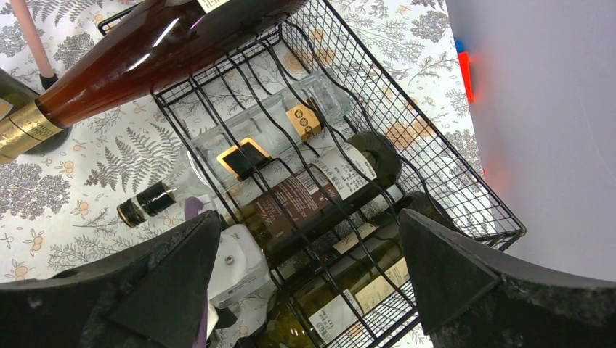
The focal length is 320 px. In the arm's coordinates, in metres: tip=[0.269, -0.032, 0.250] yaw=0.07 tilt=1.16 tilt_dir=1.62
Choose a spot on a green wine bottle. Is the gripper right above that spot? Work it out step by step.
Green wine bottle: pixel (315, 214)
Where the gripper would land: (302, 243)
Error right in the image ≈ 0.013 m
Error up in the image ≈ 0.028 m
Image right, in the arm's axes = (cos(yaw), sin(yaw)) = (cos(0.07), sin(0.07)) = (0.998, 0.070)
Image up, in the arm's axes = (-sin(yaw), cos(yaw)) = (-0.070, 0.998)
Move = error right × image right + error up × image up = 0.013 × (0.998, 0.070) + 0.028 × (-0.070, 0.998) = (0.011, 0.029) m
Target = tip + move = (0.269, -0.032) + (0.011, 0.029) = (0.280, -0.003) m
Distance to move = √(0.011² + 0.029²) = 0.031 m
Lined up (within 0.02 m)? 0.031 ≥ 0.02, so no
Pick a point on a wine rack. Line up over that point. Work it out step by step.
Wine rack: pixel (338, 54)
Where the gripper would land: (302, 243)
Error right in the image ≈ 0.054 m
Error up in the image ≈ 0.280 m
Image right, in the arm's axes = (cos(yaw), sin(yaw)) = (cos(0.07), sin(0.07)) = (0.998, 0.070)
Image up, in the arm's axes = (-sin(yaw), cos(yaw)) = (-0.070, 0.998)
Move = error right × image right + error up × image up = 0.054 × (0.998, 0.070) + 0.280 × (-0.070, 0.998) = (0.034, 0.283) m
Target = tip + move = (0.269, -0.032) + (0.034, 0.283) = (0.303, 0.251) m
Distance to move = √(0.034² + 0.283²) = 0.285 m
Lined up before moving (within 0.02 m)? 0.285 ≥ 0.02, so no
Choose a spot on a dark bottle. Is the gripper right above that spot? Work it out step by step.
Dark bottle: pixel (18, 94)
Where the gripper would land: (302, 243)
Error right in the image ≈ -0.304 m
Error up in the image ≈ 0.155 m
Image right, in the arm's axes = (cos(yaw), sin(yaw)) = (cos(0.07), sin(0.07)) = (0.998, 0.070)
Image up, in the arm's axes = (-sin(yaw), cos(yaw)) = (-0.070, 0.998)
Move = error right × image right + error up × image up = -0.304 × (0.998, 0.070) + 0.155 × (-0.070, 0.998) = (-0.314, 0.133) m
Target = tip + move = (0.269, -0.032) + (-0.314, 0.133) = (-0.045, 0.101) m
Distance to move = √((-0.314)² + 0.133²) = 0.341 m
Lined up (within 0.02 m)? 0.341 ≥ 0.02, so no
